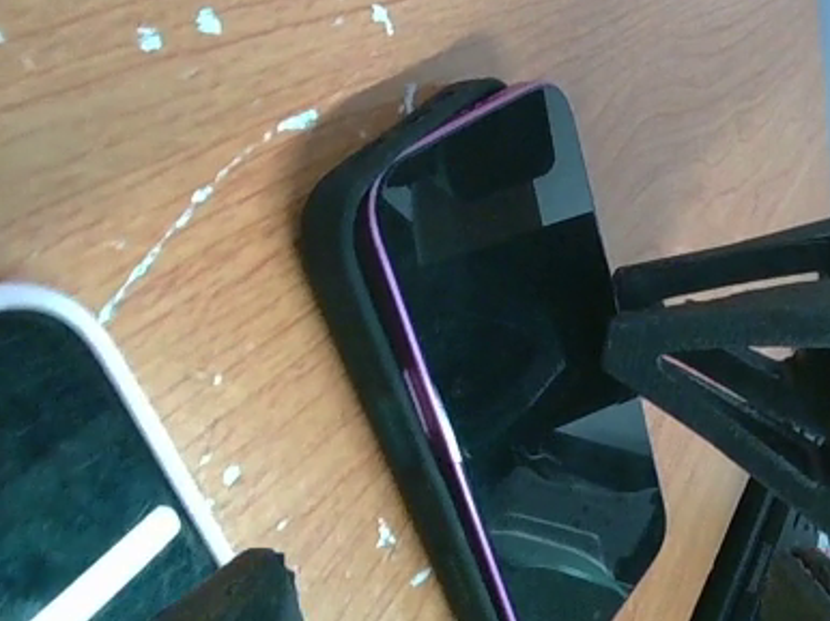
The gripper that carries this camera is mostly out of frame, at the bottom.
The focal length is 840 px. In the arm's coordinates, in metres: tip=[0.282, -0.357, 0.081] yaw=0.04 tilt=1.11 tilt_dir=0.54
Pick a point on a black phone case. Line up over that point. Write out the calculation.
Black phone case: pixel (332, 213)
Spot straight below the gripper: (185, 530)
Error right in the picture ≈ 0.033 m
Error up in the picture ≈ 0.050 m
Picture right, in the arm's axes = (cos(yaw), sin(yaw)) = (cos(0.04), sin(0.04)) = (0.999, 0.040)
Picture up, in the arm's axes = (-sin(yaw), cos(yaw)) = (-0.040, 0.999)
Move = error right × picture right + error up × picture up = 0.033 × (0.999, 0.040) + 0.050 × (-0.040, 0.999) = (0.031, 0.051) m
Target = tip + move = (0.282, -0.357) + (0.031, 0.051) = (0.313, -0.306) m
Length of the move = √(0.031² + 0.051²) = 0.060 m
Lined up to begin with (within 0.02 m)? 0.060 ≥ 0.02, so no
